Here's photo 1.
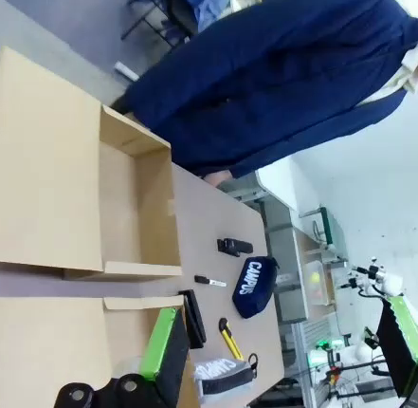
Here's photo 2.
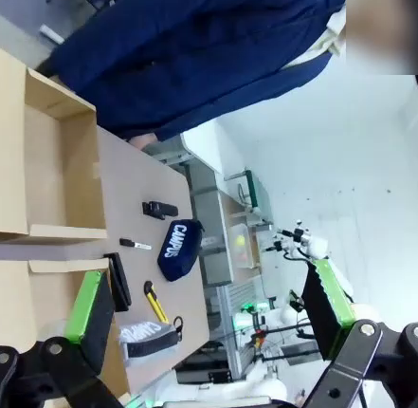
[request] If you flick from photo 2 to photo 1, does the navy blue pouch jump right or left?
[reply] right
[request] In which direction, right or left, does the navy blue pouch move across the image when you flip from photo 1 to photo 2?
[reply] left
